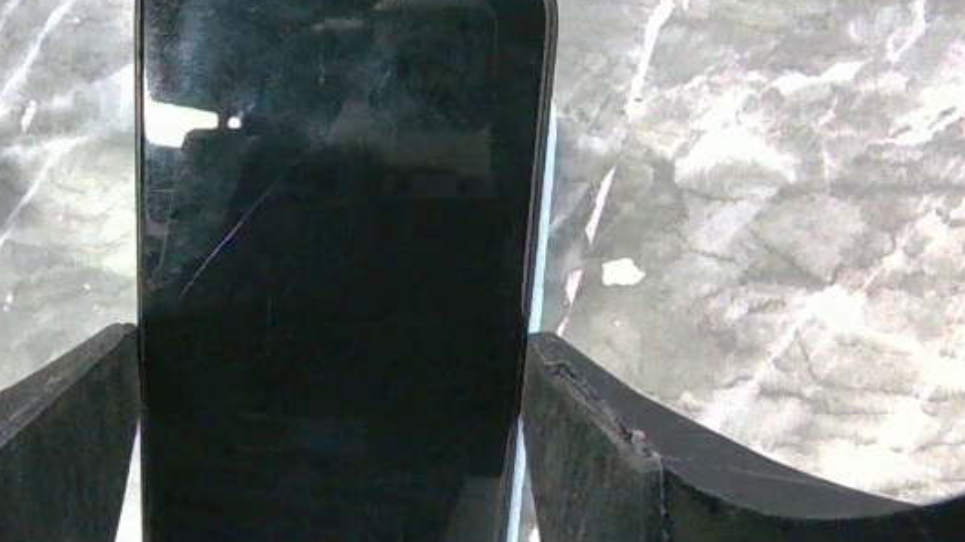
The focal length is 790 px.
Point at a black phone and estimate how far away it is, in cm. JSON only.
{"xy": [345, 62], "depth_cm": 13.1}
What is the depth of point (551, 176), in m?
0.178
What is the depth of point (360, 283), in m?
0.140
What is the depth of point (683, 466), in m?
0.082
